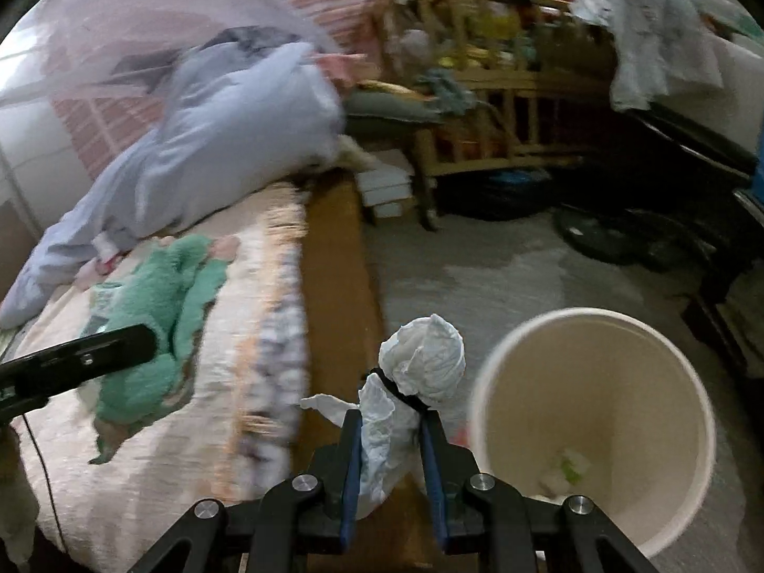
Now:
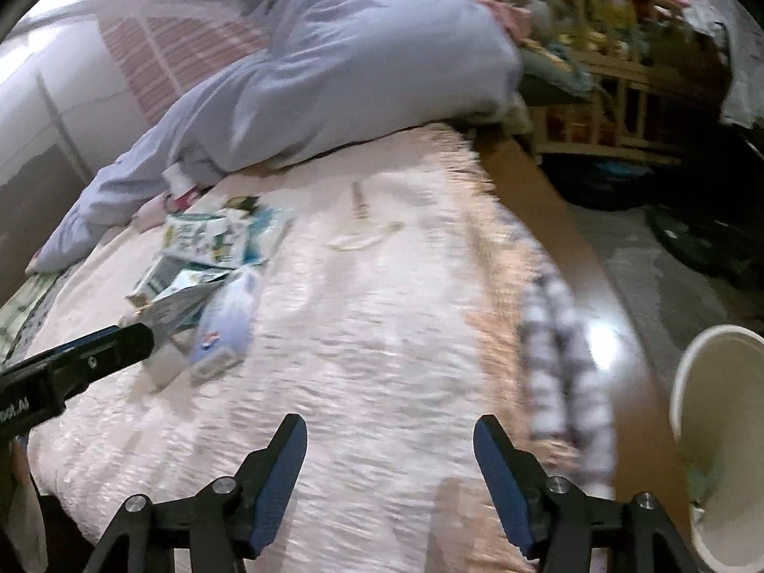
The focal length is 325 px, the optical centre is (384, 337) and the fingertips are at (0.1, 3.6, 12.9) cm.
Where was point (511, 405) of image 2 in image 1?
[241, 396]
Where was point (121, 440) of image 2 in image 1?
[66, 450]
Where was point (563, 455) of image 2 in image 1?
[258, 425]
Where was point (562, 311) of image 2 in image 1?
[287, 328]
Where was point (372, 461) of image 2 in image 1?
[177, 437]
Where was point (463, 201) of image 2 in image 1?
[267, 252]
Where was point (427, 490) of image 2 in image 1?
[198, 452]
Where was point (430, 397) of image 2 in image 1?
[206, 396]
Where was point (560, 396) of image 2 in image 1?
[268, 388]
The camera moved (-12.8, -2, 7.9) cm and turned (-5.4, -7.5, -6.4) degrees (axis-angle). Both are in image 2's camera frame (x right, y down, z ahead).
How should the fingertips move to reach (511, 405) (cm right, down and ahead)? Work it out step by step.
Match in image 1: (241, 396)
Lens distortion: too large to triangulate
Estimated depth ≈ 13.5 cm
Right of the camera ≈ 5.7 cm
Down from the camera ≈ 3.0 cm
From the fingertips = (right, down, depth) − fingertips = (5.7, 3.0, 13.5) − (0.1, 3.6, 12.9) = (5.6, -0.6, 0.6) cm
Between the fingers? no
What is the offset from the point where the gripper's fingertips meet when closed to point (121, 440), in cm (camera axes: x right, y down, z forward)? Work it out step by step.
Match in image 1: (66, 450)
Lens distortion: too large to triangulate
Estimated depth ≈ 20.9 cm
Right of the camera ≈ -23.6 cm
Down from the camera ≈ 9.2 cm
From the fingertips = (right, down, depth) − fingertips = (-23.6, 9.2, 20.9) − (0.1, 3.6, 12.9) = (-23.7, 5.6, 8.0) cm
Between the fingers? no
